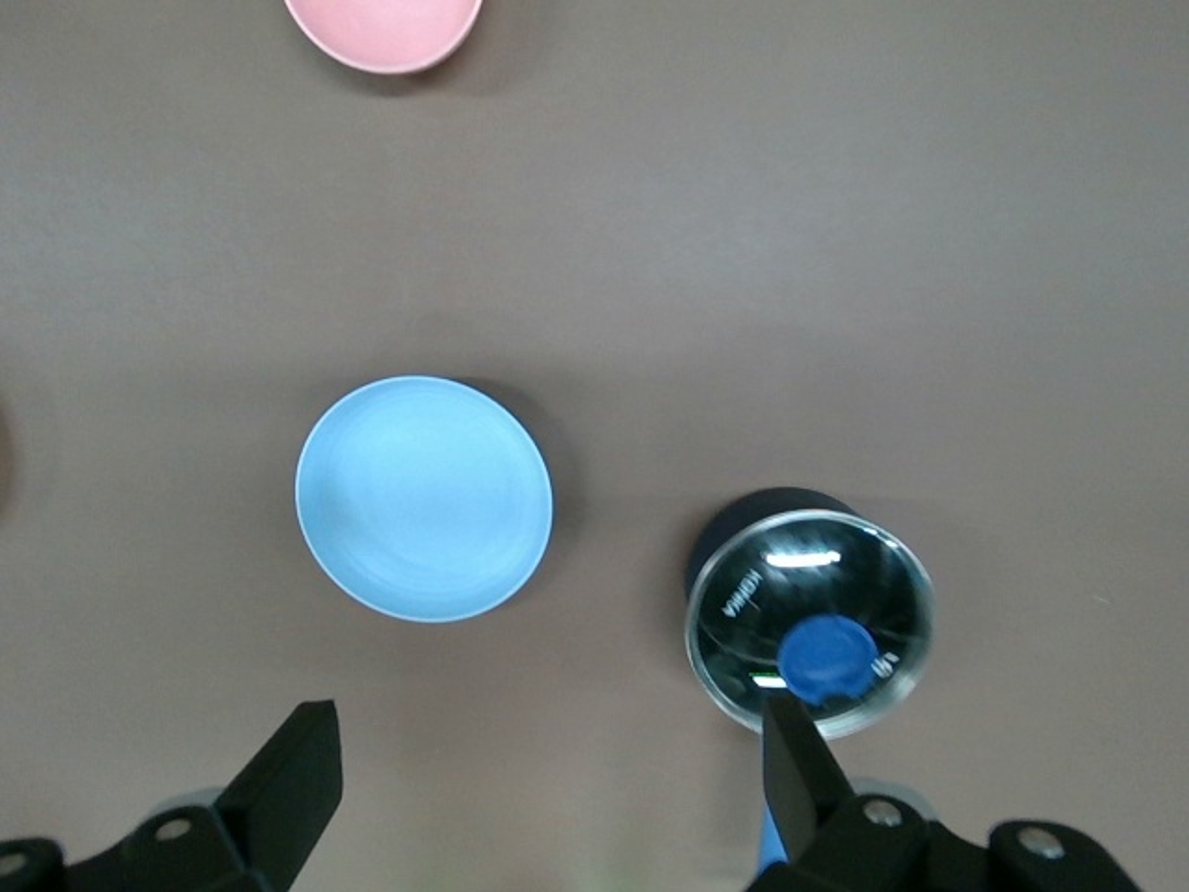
Relative to the blue plate @ (x=422, y=482), is the pink bowl @ (x=374, y=36) up or down in the image? up
With the gripper fingers opening to 10 cm, is the blue plate @ (x=422, y=482) narrow enough to fit between them? Write 1 for yes and 0 for no. 0
Which way does the pink bowl @ (x=374, y=36) need to move, left or right, to be horizontally centred in the photo? right
